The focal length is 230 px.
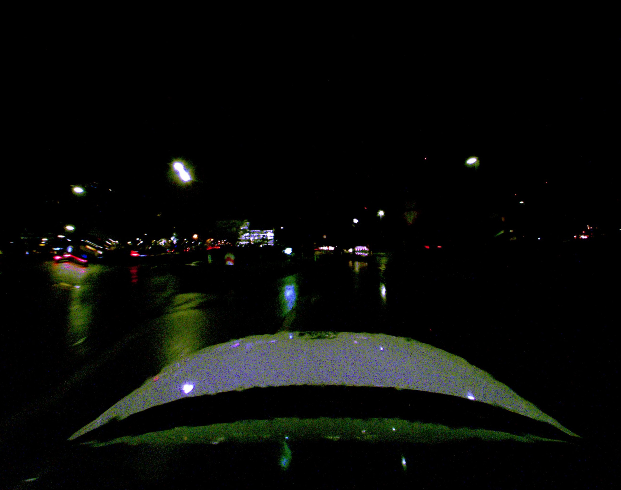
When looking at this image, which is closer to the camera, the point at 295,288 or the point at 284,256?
the point at 295,288

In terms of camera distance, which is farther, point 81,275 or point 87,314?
point 81,275

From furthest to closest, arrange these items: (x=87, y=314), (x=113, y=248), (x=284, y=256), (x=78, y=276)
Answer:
(x=113, y=248) → (x=78, y=276) → (x=284, y=256) → (x=87, y=314)

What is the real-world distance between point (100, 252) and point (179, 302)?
40.4 meters

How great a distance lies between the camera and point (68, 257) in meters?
30.2

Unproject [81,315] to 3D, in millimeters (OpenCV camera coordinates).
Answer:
(-5390, 1632, 5364)

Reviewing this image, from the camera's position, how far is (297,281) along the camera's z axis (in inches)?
388

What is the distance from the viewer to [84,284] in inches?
1328

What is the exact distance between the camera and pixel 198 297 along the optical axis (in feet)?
23.0

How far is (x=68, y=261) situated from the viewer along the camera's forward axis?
30132 mm

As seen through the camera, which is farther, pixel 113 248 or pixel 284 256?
pixel 113 248

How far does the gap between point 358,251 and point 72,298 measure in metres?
26.2

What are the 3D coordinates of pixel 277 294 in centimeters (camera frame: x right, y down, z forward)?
(-116, 154, 710)

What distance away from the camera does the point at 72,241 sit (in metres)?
33.0

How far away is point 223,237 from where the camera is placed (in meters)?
12.9

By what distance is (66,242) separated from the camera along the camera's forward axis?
107 feet

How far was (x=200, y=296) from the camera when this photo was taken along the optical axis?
7.19 metres

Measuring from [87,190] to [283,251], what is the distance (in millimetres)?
29670

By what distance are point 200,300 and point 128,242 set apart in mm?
40419

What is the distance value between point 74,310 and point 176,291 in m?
2.66

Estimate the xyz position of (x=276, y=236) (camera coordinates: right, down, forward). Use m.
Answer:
(-5.60, -1.10, 34.01)

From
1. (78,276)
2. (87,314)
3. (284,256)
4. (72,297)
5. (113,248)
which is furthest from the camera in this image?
(113,248)

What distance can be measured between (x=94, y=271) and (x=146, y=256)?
18174 mm
